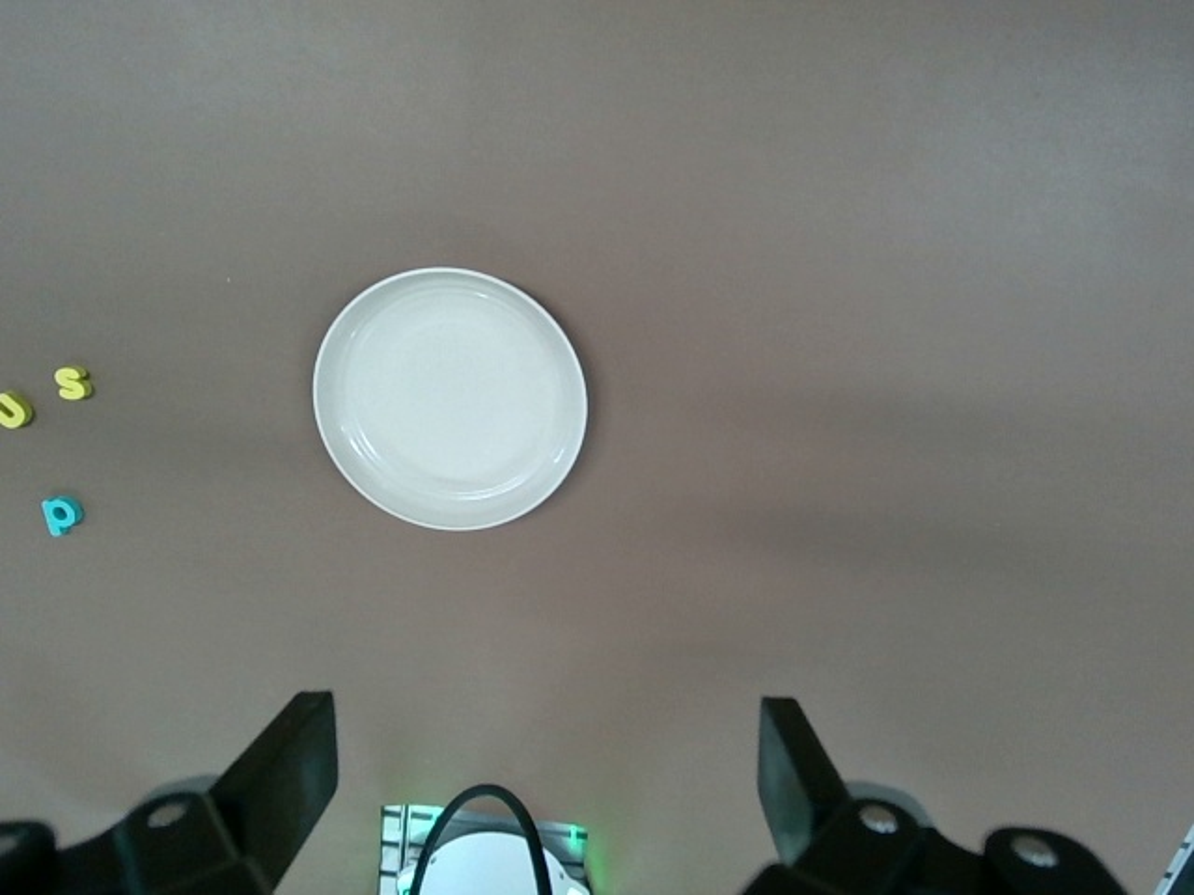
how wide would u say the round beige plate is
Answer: 20.1 cm
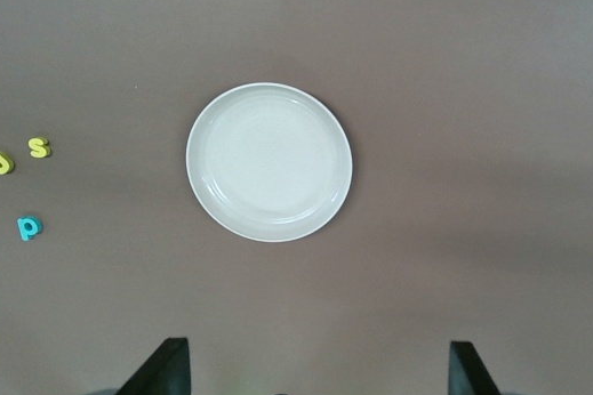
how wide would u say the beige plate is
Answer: 20.2 cm
